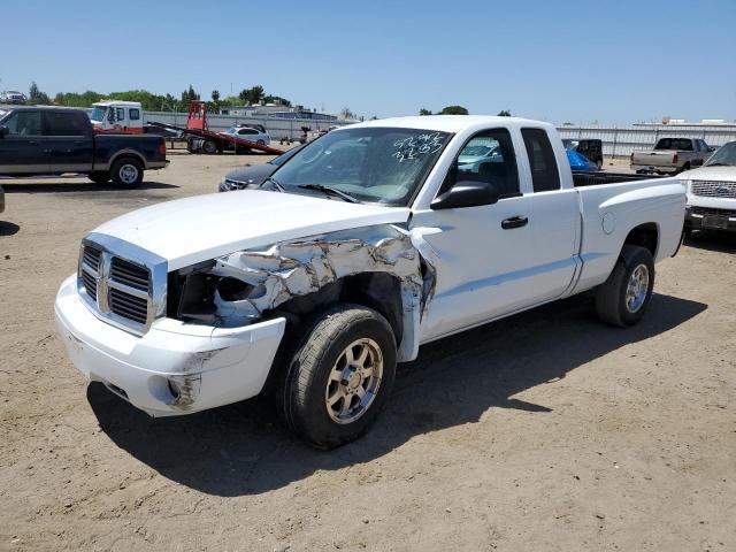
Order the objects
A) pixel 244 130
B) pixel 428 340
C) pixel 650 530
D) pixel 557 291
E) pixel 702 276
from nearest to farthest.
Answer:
pixel 650 530, pixel 428 340, pixel 557 291, pixel 702 276, pixel 244 130

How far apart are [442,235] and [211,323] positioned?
1621mm

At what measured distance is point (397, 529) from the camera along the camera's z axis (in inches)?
118

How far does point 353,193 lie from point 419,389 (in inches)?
57.1

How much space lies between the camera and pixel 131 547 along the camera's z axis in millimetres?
2811

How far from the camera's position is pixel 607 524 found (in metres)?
3.12

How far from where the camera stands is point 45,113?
14844mm

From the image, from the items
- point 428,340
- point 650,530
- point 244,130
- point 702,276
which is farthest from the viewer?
point 244,130

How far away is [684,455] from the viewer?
382 centimetres

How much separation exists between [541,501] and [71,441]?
261cm

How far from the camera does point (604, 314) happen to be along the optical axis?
610 centimetres

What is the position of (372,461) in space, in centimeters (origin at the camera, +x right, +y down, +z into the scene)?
(2, 104, 358)

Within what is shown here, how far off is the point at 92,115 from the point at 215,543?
31769 millimetres

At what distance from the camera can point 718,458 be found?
12.5 feet

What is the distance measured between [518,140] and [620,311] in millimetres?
2168

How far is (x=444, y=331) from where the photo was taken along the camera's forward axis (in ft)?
14.2

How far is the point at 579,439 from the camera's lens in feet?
12.9

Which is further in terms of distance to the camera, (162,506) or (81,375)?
(81,375)

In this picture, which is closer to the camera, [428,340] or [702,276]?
[428,340]

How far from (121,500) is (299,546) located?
3.10 feet

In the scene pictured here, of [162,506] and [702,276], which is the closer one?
[162,506]

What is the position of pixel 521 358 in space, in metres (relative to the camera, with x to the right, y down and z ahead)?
(1.25, 0.67, 5.22)

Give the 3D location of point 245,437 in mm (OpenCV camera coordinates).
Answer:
(-718, 947, 3760)
